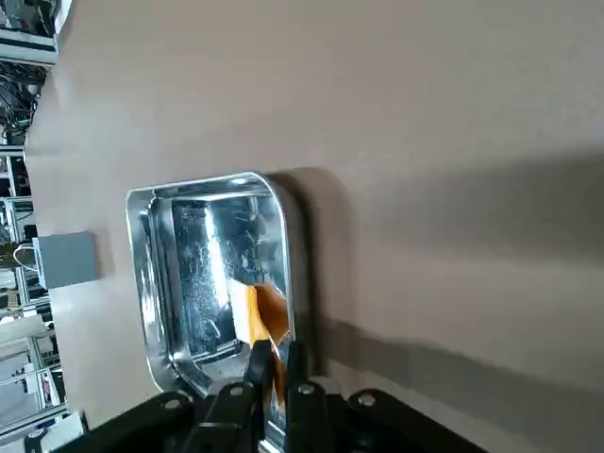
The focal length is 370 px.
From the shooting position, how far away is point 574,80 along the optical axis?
9.9 cm

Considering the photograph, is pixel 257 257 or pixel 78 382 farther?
pixel 78 382

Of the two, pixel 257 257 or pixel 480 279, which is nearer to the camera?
pixel 480 279

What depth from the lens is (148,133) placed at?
1.196 feet

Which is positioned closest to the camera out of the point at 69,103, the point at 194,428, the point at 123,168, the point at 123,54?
the point at 194,428

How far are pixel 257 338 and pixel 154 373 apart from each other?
21.6cm

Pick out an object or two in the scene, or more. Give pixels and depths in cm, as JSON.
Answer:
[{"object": "orange-handled brush", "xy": [269, 326], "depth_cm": 22.5}]

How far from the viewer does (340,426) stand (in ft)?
0.274

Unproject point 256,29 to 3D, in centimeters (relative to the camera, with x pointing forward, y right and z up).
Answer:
(20.7, -2.7, 11.3)

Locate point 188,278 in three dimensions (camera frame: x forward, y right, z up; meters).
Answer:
(0.331, -0.104, -0.046)

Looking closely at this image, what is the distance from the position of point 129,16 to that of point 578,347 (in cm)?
43.7

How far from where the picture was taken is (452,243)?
0.133 metres

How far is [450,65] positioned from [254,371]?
12.3 centimetres

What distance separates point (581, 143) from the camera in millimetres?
99

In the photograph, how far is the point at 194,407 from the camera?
0.355ft

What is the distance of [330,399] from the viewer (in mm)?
111

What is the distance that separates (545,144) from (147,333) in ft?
1.276

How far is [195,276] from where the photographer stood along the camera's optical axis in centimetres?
31.7
